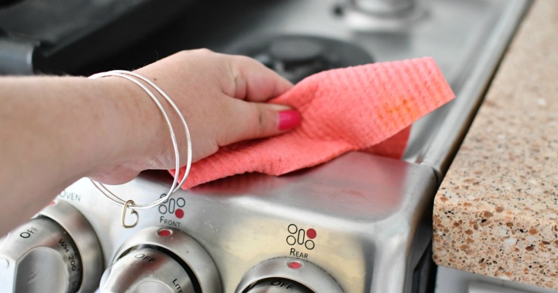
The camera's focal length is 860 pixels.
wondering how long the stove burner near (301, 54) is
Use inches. roughly 4.4 inches
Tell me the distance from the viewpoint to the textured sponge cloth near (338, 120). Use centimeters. roughly 53.7 centimeters
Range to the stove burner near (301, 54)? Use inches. roughly 25.5 inches
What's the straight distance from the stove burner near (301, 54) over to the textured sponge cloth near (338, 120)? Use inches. roughly 4.9 inches
